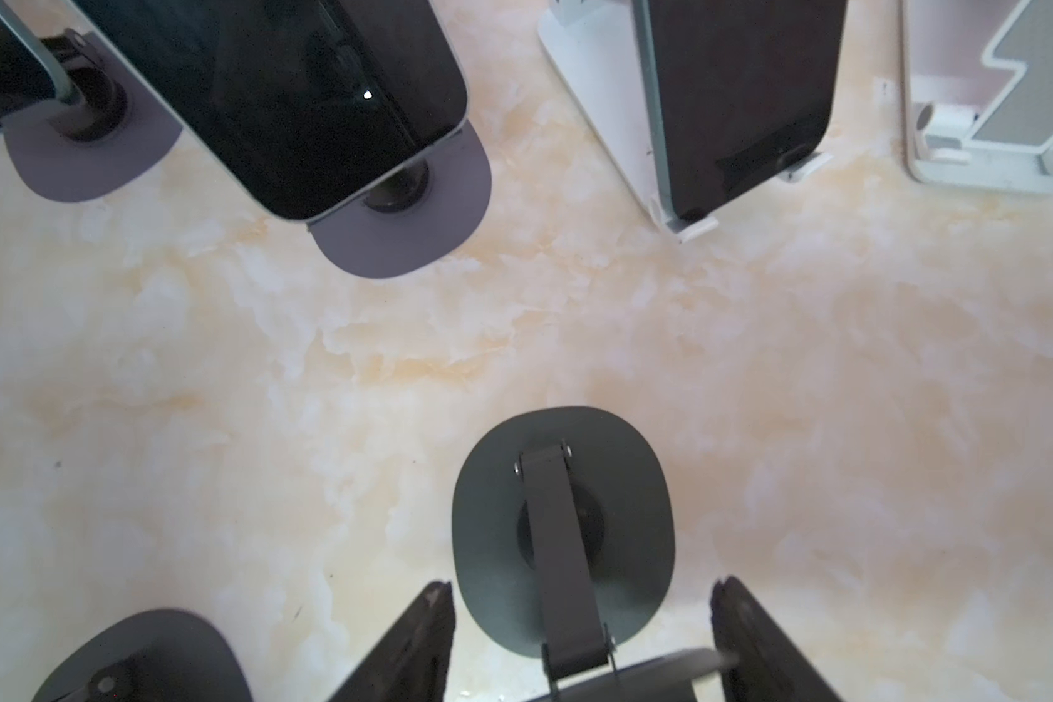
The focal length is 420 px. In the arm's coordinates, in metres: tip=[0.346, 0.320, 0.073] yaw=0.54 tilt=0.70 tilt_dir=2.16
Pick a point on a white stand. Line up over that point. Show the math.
White stand: at (586, 26)
Going straight down, the gripper lands at: (585, 575)
Offset right in the image ~ -0.002 m
Offset up in the image ~ 0.212 m
Image right, in the arm's axes = (cos(yaw), sin(yaw)) = (cos(0.54), sin(0.54)) = (0.858, 0.514)
Image up, in the arm's axes = (-sin(yaw), cos(yaw)) = (-0.514, 0.858)
Move = offset right * image right + offset up * image up = -0.002 * (0.858, 0.514) + 0.212 * (-0.514, 0.858) = (-0.111, 0.181) m
Goal = tip + move = (0.346, 0.320) + (-0.111, 0.181) = (0.235, 0.501) m
Distance to move = sqrt((-0.111)**2 + 0.181**2) = 0.212 m
Lined up to begin with (within 0.02 m)? 0.212 >= 0.02, so no
